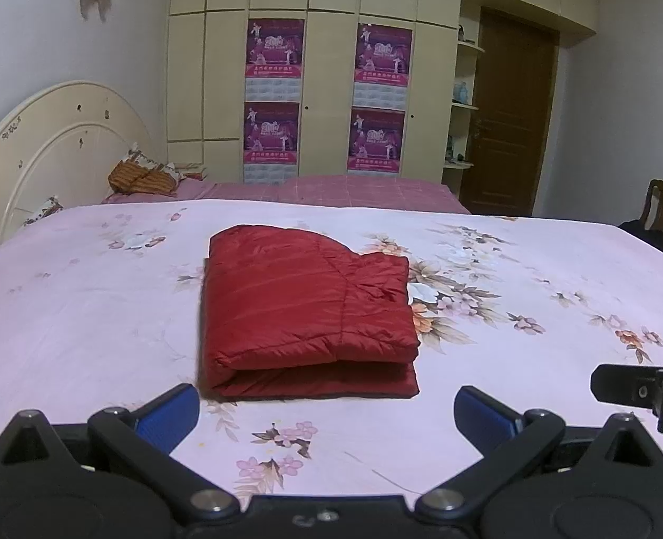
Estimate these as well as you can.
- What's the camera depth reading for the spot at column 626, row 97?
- 6.6 feet
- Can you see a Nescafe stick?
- No
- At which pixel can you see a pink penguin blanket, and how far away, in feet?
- I can't find the pink penguin blanket in this picture.
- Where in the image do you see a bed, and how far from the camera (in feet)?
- column 75, row 316, 1.4 feet
